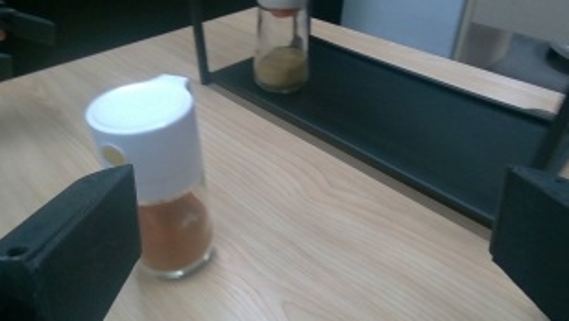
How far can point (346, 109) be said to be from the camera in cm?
45.8

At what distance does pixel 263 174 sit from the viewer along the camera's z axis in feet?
1.233

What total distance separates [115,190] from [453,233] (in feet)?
0.960

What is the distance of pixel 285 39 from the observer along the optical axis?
0.448 meters

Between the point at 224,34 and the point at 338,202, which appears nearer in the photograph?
the point at 338,202

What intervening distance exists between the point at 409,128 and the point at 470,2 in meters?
1.400

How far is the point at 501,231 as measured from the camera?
0.095 metres

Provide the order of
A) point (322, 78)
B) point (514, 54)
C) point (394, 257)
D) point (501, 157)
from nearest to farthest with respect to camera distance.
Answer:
point (394, 257) → point (501, 157) → point (322, 78) → point (514, 54)

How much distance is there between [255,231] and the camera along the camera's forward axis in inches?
12.50

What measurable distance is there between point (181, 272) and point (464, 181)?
0.251m

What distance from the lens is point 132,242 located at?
8.9 centimetres

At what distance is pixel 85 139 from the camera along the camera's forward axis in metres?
0.428

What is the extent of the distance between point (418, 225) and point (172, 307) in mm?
194

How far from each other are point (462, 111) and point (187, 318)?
0.367m

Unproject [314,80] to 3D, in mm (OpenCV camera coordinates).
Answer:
(39, -104, 519)

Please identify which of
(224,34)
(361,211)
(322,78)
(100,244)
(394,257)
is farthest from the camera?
(224,34)

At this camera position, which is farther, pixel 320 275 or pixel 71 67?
pixel 71 67

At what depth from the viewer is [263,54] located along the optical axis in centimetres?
46.1

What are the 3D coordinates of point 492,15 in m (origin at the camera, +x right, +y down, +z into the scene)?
(0.799, -0.558, 1.537)

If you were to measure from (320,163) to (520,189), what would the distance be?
0.302 meters

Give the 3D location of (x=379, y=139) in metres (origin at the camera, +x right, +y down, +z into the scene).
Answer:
(0.097, -0.022, 0.410)

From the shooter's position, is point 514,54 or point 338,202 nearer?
point 338,202

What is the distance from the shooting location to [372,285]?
27.7 cm
